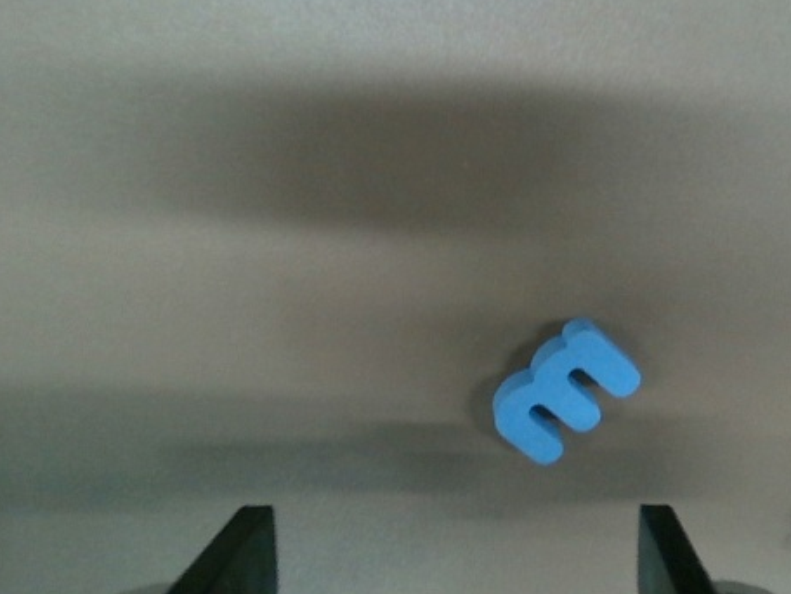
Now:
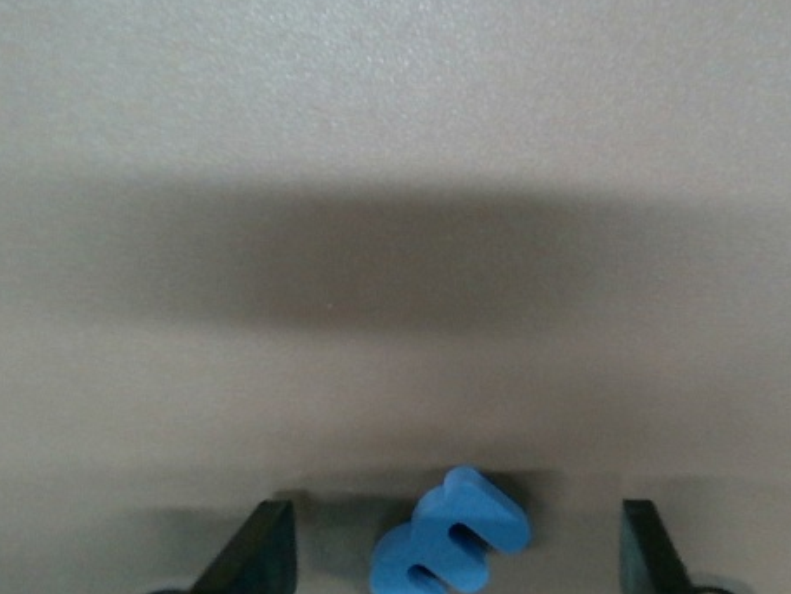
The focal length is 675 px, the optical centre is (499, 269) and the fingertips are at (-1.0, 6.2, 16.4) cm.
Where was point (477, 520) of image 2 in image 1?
[594, 365]
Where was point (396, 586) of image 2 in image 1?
[518, 424]
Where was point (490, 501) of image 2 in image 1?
[605, 347]
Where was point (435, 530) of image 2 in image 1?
[556, 374]
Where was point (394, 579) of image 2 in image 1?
[517, 418]
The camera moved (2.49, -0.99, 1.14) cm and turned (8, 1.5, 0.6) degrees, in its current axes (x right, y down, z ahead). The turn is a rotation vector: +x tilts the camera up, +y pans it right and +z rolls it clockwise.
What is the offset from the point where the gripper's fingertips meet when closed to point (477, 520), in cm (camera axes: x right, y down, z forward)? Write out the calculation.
In image 1: (594, 365)
Lens distortion: small
Corrected for the turn = (594, 365) rotated by (-8, -1.5, -0.6) degrees = (580, 462)
Parallax in x = 580 - 477 = 103 px
Pixels from centre = 580 - 499 = 81 px
Depth = (focal length · move right - pixels from centre · move ahead) / parallax = (675 · 2.49 - 81 · 1.14) / 103 = (1680.75 - 92.34) / 103 = 1588.41 / 103 = 15.4 cm
Right of the camera = (x - centre x) · depth / focal length = (477 - 499) · 15.4 / 675 = -0.5 cm
Down from the camera = (y - centre y) · depth / focal length = (520 - 269) · 15.4 / 675 = 5.7 cm
From the fingertips = (right, down, depth) - fingertips = (-0.5, 5.7, 15.4) - (-1.0, 6.2, 16.4) = (0.5, -0.5, -1.0) cm
If I closed now, would that point be between the fingertips? yes
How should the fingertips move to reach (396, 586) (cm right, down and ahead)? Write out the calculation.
In image 1: (518, 424)
Lens distortion: small
Corrected for the turn = (518, 424) rotated by (-8, -1.5, -0.6) degrees = (503, 527)
Parallax in x = 503 - 396 = 107 px
Pixels from centre = 503 - 499 = 4 px
Depth = (focal length · move right - pixels from centre · move ahead) / parallax = (675 · 2.49 - 4 · 1.14) / 107 = (1680.75 - 4.56) / 107 = 1676.19 / 107 = 15.7 cm
Right of the camera = (x - centre x) · depth / focal length = (396 - 499) · 15.7 / 675 = -2.4 cm
Down from the camera = (y - centre y) · depth / focal length = (586 - 269) · 15.7 / 675 = 7.4 cm
From the fingertips = (right, down, depth) - fingertips = (-2.4, 7.4, 15.7) - (-1.0, 6.2, 16.4) = (-1.4, 1.2, -0.7) cm
If I closed now, would that point be between the fingertips? maybe
